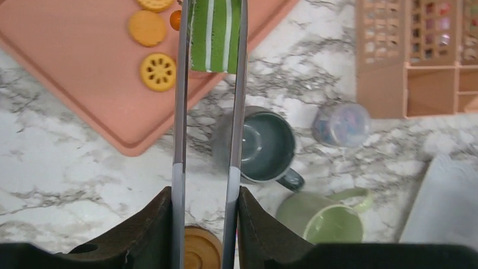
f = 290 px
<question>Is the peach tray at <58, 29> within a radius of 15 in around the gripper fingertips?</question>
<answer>Yes.</answer>
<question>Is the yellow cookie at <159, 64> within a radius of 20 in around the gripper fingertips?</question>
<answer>Yes.</answer>
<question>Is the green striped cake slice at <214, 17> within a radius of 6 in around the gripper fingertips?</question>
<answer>Yes.</answer>
